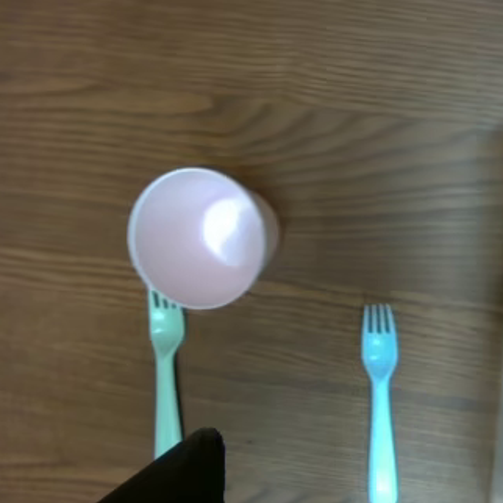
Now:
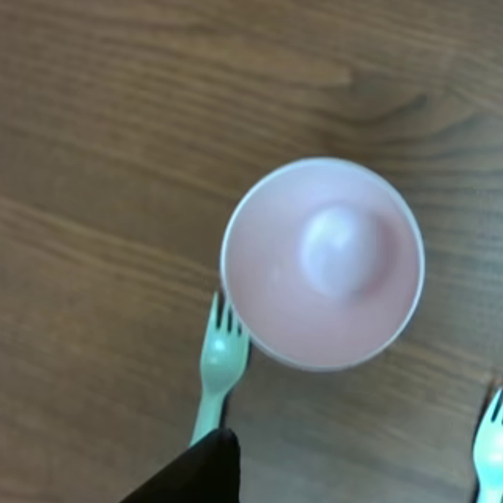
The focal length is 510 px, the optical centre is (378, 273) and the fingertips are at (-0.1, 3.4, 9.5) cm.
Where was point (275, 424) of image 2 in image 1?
[215, 367]
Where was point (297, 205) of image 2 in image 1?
[178, 206]
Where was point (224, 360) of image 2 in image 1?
[166, 328]
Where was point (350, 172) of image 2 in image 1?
[205, 175]
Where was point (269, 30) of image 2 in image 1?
[144, 79]
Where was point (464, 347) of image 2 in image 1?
[340, 283]
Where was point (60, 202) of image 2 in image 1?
[21, 238]
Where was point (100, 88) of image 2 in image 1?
[29, 147]
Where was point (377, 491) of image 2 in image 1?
[302, 402]
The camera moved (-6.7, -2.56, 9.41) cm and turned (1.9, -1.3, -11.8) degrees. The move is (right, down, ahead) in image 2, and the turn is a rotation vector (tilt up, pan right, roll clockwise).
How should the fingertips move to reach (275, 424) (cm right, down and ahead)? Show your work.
Same point in image 1: (215, 367)
Lens distortion: small
Corrected for the turn = (215, 367) rotated by (-1.9, 1.3, 11.8) degrees = (209, 350)
Parallax in y = 350 - 424 = -74 px
Pixels from centre = 350 - 273 = 77 px
Depth = (focal length * move down - pixels from centre * move ahead) / parallax = (510 * (-2.56) - 77 * 9.41) / (-74) = (-1305.6 - 724.57) / (-74) = -2030.17 / (-74) = 27.4 cm
Right of the camera = (x - centre x) * depth / focal length = (275 - 378) * 27.4 / 510 = -5.5 cm
Down from the camera = (y - centre y) * depth / focal length = (424 - 273) * 27.4 / 510 = 8.1 cm
Offset = (right, down, depth) - fingertips = (-5.5, 8.1, 27.4) - (-0.1, 3.4, 9.5) = (-5.4, 4.7, 17.9) cm
Would closing now pinch that exact spot? no
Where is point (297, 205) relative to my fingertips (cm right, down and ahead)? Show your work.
Same point in image 1: (178, 206)
Lens distortion: small
Corrected for the turn = (178, 206) rotated by (-1.9, 1.3, 11.8) degrees = (208, 186)
Parallax in x = 208 - 297 = -89 px
Pixels from centre = 208 - 378 = -170 px
Depth = (focal length * move right - pixels from centre * move ahead) / parallax = (510 * (-6.7) - (-170) * 9.41) / (-89) = (-3417 - (-1599.7)) / (-89) = -1817.3 / (-89) = 20.4 cm
Right of the camera = (x - centre x) * depth / focal length = (297 - 378) * 20.4 / 510 = -3.2 cm
Down from the camera = (y - centre y) * depth / focal length = (205 - 273) * 20.4 / 510 = -2.7 cm
Offset = (right, down, depth) - fingertips = (-3.2, -2.7, 20.4) - (-0.1, 3.4, 9.5) = (-3.1, -6.1, 10.9) cm
Would closing now pinch that exact spot? no
